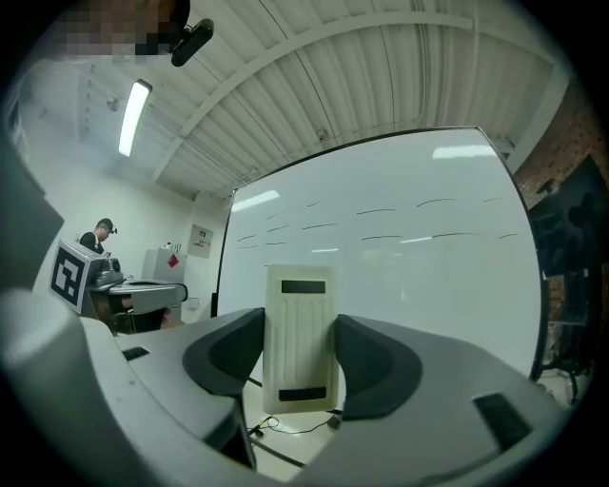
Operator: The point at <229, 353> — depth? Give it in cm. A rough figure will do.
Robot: approx. 5 cm
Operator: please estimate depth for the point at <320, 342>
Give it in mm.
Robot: approx. 84 mm
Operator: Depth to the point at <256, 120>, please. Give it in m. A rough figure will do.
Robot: approx. 1.47 m
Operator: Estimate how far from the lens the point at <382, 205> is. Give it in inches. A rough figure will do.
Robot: approx. 15 in
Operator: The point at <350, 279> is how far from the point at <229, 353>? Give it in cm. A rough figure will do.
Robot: approx. 36 cm
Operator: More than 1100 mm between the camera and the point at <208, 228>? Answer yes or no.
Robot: yes
